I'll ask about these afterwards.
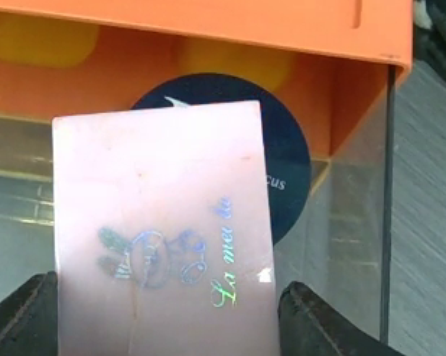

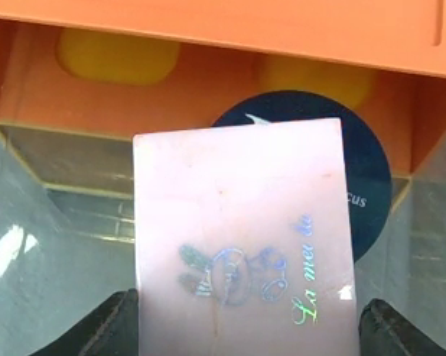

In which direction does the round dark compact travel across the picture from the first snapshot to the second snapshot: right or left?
Right.
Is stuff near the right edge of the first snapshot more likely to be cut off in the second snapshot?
Yes.
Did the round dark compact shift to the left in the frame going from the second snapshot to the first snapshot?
Yes.
